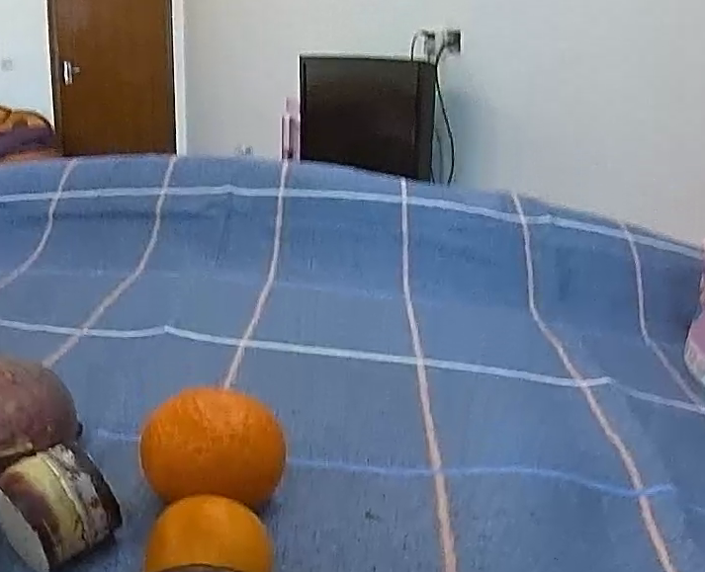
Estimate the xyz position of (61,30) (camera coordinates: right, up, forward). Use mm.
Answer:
(-1843, 1935, 3695)

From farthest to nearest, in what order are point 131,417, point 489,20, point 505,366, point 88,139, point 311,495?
point 88,139
point 489,20
point 505,366
point 131,417
point 311,495

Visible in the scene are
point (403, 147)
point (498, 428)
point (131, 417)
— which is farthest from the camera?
point (403, 147)

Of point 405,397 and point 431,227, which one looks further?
point 431,227

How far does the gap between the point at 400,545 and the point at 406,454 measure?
0.171 feet

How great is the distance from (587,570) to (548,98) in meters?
1.403

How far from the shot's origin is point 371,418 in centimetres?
25.0

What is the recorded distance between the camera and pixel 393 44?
1953 millimetres

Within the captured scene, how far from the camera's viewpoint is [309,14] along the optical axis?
2.422 m

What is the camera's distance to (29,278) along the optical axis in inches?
14.68

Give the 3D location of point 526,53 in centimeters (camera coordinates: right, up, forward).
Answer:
(46.4, 60.2, 143.0)

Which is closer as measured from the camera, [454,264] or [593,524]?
[593,524]

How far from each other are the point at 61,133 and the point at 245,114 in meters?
1.596

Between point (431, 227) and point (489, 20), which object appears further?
point (489, 20)

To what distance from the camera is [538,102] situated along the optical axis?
1.424m

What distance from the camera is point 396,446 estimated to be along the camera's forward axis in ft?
0.761

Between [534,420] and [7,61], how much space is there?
14.307ft

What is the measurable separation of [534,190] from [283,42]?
1666mm

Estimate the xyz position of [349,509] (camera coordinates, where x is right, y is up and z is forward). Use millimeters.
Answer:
(1, -73, 192)

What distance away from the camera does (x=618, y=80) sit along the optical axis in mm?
1191

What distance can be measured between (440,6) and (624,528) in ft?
5.804

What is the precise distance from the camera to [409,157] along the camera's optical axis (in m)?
1.714

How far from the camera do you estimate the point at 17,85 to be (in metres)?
3.622
